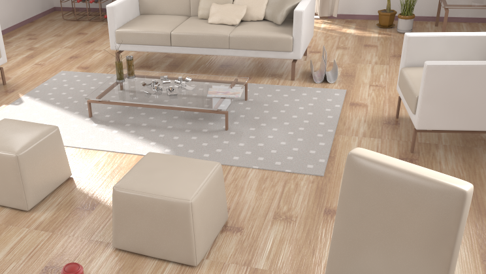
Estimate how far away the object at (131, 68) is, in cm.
498.7
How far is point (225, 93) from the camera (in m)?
4.57
